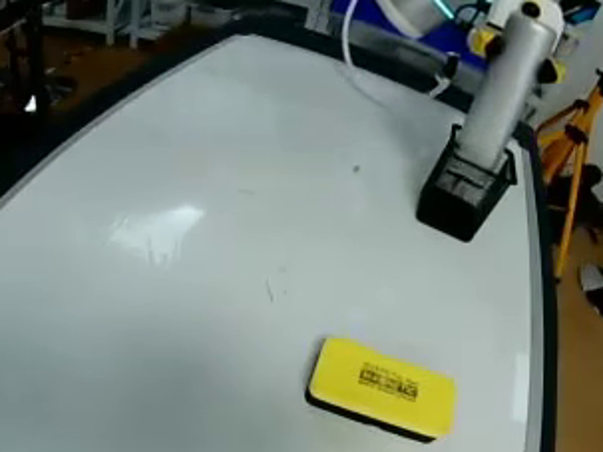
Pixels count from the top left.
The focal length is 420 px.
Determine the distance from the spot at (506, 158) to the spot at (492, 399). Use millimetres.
My estimate is 264 millimetres.

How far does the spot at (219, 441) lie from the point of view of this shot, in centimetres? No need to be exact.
Maybe 26 centimetres.

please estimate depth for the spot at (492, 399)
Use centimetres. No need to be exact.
The spot at (492, 399) sits about 32 centimetres away.

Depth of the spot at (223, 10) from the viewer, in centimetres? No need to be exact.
The spot at (223, 10) sits about 216 centimetres away.

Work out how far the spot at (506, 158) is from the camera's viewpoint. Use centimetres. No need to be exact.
It's about 43 centimetres away.

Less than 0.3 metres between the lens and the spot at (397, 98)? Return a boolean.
False

